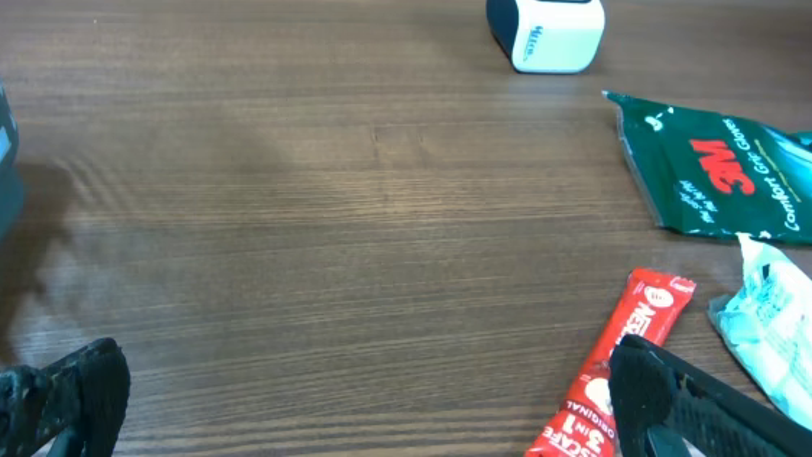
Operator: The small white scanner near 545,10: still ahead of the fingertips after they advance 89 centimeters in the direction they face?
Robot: no
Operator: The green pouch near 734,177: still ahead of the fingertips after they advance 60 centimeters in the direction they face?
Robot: no
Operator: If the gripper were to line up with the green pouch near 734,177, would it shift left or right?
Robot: right
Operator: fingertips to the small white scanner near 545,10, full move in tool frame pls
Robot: right 159 millimeters, up 38 millimeters and forward 393 millimeters
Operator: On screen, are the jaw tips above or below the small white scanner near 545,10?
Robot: below
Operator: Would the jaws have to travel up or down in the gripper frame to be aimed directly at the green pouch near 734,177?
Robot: down
